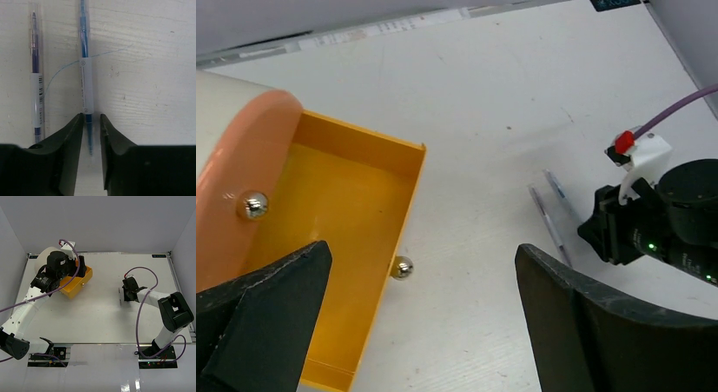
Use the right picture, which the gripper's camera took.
Q: How far are the fingers' ends from the cream organizer at pixel (197, 113)? Answer in millimetres.
A: 183
Q: Is the brass knob at pixel (403, 268) on the gripper's right or left side?
A: left
Q: Is the brass knob at pixel (403, 268) beyond where the jaws end up after a 100 mm advance along their pointing direction? Write 1 for yes and 0 for no.
A: 0
